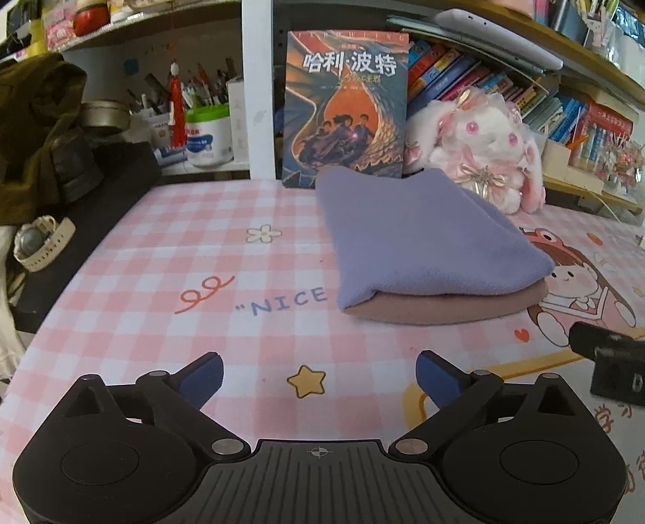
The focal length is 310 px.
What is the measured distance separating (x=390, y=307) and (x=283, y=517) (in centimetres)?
18.9

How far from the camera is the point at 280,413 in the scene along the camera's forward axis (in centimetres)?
17.7

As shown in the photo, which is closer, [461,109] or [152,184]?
[461,109]

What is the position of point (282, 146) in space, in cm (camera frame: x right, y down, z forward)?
(-6.0, -17.2, 44.5)

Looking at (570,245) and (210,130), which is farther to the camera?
(210,130)

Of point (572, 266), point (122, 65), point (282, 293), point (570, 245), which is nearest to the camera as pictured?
point (282, 293)

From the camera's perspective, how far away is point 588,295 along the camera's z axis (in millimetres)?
272

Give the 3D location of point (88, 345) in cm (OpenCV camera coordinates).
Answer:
(-19.6, 6.7, 20.2)

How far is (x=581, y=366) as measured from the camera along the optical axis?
0.620 ft

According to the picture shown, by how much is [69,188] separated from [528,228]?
2.085 feet

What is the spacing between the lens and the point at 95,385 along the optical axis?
0.236ft

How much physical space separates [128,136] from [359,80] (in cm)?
40.9

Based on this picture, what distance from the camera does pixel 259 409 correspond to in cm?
17.9

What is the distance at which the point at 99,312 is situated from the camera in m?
0.232

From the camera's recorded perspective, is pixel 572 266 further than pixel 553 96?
No

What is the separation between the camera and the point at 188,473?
1.83 inches

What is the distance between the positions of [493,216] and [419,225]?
0.093 metres

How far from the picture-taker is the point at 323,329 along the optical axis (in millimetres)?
235

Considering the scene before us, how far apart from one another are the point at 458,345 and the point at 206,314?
20.2 centimetres

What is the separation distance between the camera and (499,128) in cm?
34.7

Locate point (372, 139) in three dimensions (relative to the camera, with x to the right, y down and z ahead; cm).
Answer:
(6.6, -16.1, 38.6)

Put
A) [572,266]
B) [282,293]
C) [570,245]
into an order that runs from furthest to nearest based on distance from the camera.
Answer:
[570,245]
[572,266]
[282,293]

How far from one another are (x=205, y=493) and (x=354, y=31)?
0.461 m
